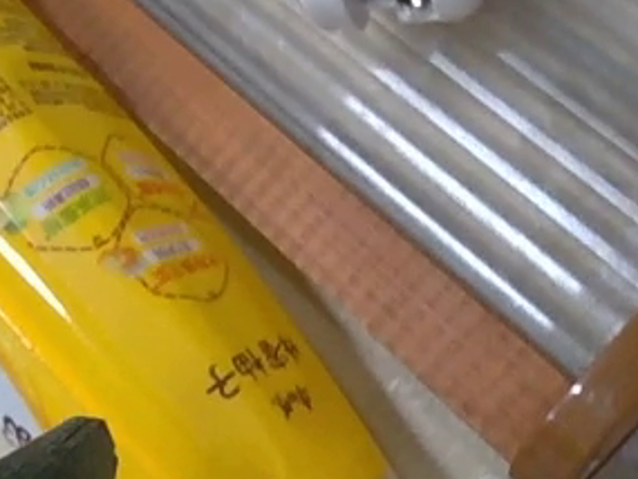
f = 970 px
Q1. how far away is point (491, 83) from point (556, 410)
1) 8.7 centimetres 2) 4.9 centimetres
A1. 1

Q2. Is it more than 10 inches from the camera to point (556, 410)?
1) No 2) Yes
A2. 1

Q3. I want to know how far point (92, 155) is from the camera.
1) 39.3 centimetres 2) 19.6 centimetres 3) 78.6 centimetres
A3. 2

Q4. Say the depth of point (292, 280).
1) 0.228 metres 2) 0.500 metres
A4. 1

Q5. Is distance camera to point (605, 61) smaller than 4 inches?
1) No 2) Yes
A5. 1

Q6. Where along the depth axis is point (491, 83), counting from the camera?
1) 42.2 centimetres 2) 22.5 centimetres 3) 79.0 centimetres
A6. 2

